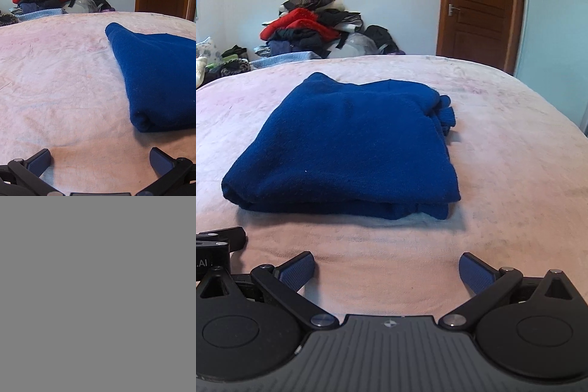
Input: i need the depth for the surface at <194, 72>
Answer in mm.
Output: 199
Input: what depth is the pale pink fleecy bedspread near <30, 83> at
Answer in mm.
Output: 255
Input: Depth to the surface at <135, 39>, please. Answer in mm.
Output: 266
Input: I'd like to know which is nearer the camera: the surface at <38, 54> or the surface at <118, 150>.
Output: surface at <118, 150>
